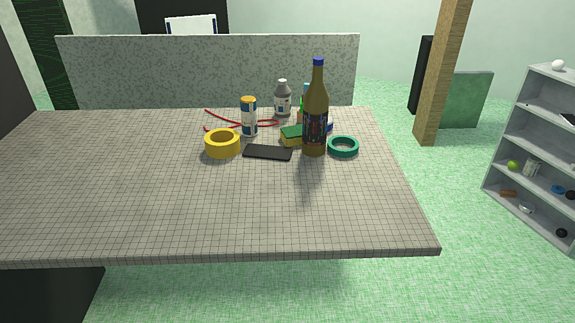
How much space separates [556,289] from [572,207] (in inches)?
18.98

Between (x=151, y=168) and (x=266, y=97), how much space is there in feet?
2.632

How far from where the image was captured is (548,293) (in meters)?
1.822

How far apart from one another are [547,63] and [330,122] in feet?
5.226

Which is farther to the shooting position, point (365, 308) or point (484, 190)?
point (484, 190)

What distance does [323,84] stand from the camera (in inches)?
40.17

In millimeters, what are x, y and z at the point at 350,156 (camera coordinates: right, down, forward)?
(194, -17, 1126)

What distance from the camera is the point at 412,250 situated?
82.9 centimetres

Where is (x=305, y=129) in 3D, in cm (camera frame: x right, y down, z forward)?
(5.5, -9.7, 108.6)

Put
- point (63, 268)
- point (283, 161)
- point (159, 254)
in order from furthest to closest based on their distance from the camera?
point (63, 268) → point (283, 161) → point (159, 254)

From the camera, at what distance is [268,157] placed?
1112 millimetres

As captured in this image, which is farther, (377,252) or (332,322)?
(332,322)

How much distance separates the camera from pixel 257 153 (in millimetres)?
1130

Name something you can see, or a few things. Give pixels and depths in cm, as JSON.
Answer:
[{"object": "bottle", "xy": [282, 100], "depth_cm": 129.8}, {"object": "can", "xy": [248, 116], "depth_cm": 117.4}]

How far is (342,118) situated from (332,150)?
25.0cm

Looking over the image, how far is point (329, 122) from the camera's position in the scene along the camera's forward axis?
1244 mm

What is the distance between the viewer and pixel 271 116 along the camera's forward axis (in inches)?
53.26

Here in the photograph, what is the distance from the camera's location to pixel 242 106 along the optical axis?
116.1 cm
